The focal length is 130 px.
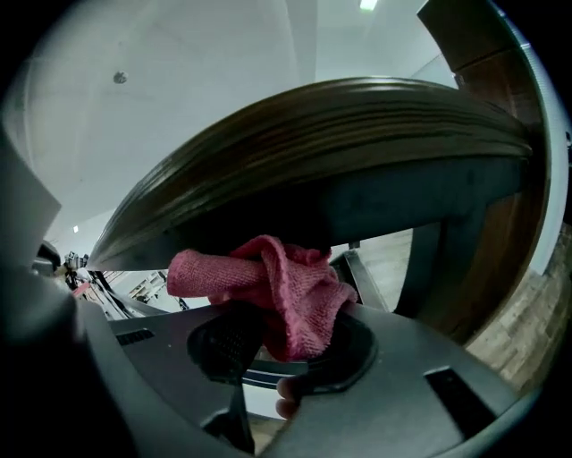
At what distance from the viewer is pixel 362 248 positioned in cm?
159.1

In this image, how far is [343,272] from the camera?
153.6 cm

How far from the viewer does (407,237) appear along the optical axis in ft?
4.744

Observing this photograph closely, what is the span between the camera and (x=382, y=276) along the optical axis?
1096 mm

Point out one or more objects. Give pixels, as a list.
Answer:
- bunched pink-red cloth (278, 290)

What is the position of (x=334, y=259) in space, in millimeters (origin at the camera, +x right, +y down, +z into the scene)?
(684, 461, 1707)

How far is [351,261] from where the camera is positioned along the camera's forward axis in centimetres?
142.6

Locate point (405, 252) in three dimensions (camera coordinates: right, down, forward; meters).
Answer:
(1.417, 0.318, 1.238)

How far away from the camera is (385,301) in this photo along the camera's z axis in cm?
85.5

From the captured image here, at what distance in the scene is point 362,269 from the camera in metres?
1.261

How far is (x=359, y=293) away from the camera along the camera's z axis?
1.016 meters
